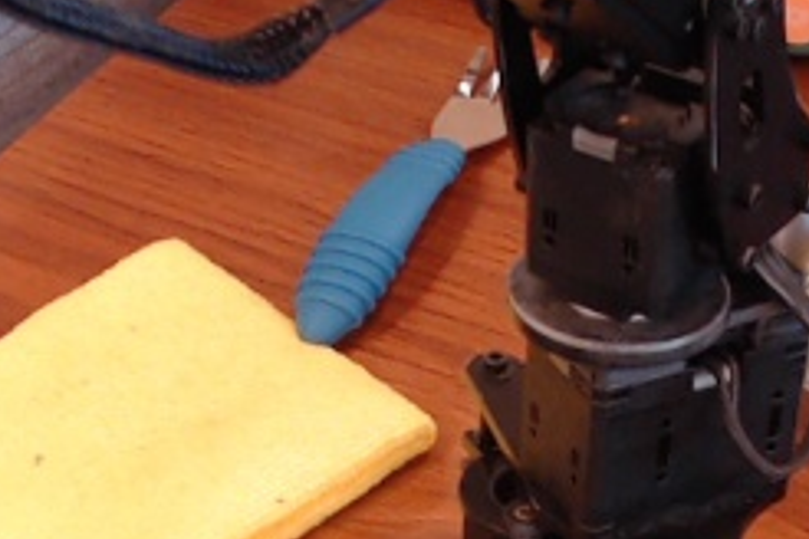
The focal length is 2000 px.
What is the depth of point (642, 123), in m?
0.33
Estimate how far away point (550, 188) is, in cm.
33.9
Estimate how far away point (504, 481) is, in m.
0.41
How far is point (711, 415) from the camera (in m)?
0.37
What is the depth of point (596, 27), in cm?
30.6
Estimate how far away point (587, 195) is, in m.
0.34
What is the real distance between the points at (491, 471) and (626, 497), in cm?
5.0
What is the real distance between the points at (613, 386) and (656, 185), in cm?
3.9
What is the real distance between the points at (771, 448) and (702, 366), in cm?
2.9
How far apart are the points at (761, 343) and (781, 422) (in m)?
0.02
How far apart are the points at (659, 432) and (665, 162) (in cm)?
5.6
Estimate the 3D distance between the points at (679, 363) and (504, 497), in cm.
6.4
